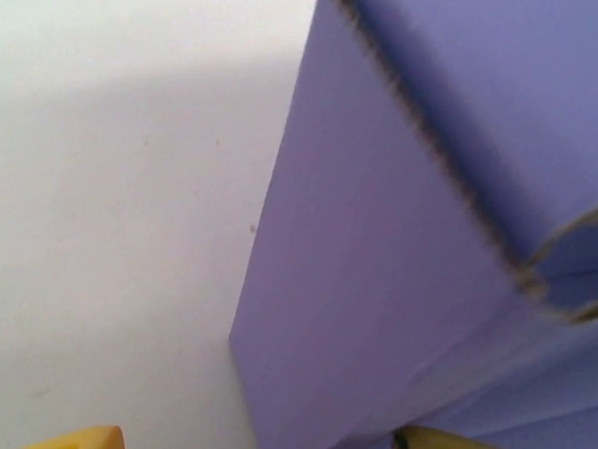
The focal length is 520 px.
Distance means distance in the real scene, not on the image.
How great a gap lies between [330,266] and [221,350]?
7.2 cm

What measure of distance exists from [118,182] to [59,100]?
3.5 centimetres

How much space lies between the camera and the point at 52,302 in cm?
13.0

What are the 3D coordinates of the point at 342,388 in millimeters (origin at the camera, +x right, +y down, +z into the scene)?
(6, 25, 78)

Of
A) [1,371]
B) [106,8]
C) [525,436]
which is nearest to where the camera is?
[1,371]

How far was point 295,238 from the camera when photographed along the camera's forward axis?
0.083 m

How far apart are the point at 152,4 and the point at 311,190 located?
144 millimetres

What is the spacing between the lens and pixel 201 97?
0.172 meters

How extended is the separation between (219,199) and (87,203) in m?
0.038

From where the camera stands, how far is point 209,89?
174mm

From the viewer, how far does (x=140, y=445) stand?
120 mm

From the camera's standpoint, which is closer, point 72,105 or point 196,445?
point 196,445

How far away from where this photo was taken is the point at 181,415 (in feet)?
0.411

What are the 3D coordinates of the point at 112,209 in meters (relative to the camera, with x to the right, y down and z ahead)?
(-0.054, -0.004, 0.146)

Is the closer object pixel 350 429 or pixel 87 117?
pixel 350 429

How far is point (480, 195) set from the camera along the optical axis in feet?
0.155

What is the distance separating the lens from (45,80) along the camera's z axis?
0.161 meters

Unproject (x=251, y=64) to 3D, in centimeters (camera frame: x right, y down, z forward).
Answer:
(-1.7, -5.5, 18.4)

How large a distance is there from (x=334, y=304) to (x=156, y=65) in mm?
129

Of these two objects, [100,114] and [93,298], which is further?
[100,114]

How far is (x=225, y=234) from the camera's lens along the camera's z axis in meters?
0.151

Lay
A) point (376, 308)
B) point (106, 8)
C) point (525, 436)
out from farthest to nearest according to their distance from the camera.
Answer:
point (106, 8)
point (525, 436)
point (376, 308)

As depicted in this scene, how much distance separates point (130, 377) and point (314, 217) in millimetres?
79
